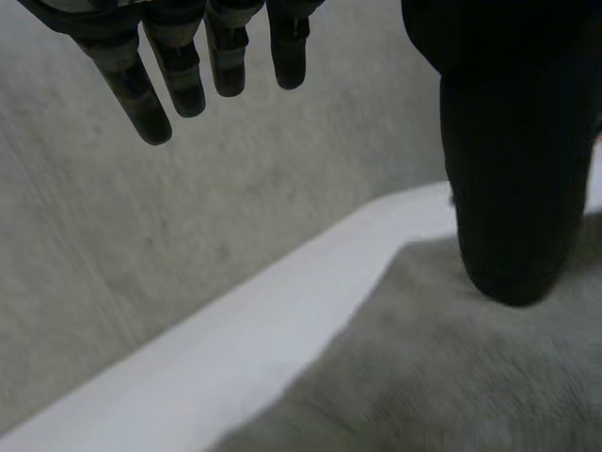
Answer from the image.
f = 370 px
Between pixel (288,247) and pixel (375,138), the nearer to the camera turns out to be pixel (288,247).
Between pixel (2,184) and pixel (314,47), the more distant from the lens is pixel (314,47).
A straight line from pixel (375,138) to pixel (105,425) would be 34 inches long.
The difference in camera distance, pixel (213,351) minus pixel (105,425), is 3 inches.
The estimated depth of pixel (374,143) from the camera is 39 inches.
The distance of pixel (374,143) from pixel (213,351) is about 28 inches.
